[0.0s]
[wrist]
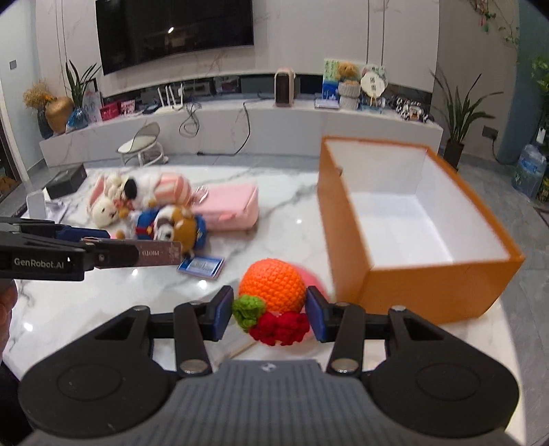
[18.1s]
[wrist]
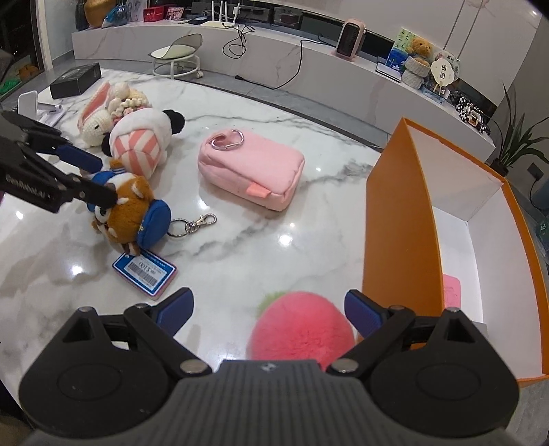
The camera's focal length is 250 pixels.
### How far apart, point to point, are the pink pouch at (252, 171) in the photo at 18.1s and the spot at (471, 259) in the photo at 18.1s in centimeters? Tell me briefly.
That's roughly 35.4 cm.

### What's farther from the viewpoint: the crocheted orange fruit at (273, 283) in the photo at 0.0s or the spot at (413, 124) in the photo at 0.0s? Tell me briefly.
Farther: the spot at (413, 124) in the photo at 0.0s

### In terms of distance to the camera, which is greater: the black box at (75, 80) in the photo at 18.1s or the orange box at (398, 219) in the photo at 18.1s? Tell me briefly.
I'd go with the black box.

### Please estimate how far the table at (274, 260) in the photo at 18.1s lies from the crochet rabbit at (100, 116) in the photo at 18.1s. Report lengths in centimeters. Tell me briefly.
Around 31.5 cm.

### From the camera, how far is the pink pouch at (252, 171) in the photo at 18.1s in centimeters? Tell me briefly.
The depth is 27.1 cm.

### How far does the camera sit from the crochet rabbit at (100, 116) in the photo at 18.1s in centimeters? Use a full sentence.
The crochet rabbit at (100, 116) in the photo at 18.1s sits about 28.2 cm away.

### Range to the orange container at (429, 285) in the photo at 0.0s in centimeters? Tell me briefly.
20.5 cm from the camera.

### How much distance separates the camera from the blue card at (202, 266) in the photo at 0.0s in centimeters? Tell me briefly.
Maybe 35.7 cm.

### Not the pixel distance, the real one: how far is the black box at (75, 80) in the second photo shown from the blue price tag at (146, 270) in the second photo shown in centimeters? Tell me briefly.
It comes to 51.4 cm.

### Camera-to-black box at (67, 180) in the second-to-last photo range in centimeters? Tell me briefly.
That's 53.5 cm.

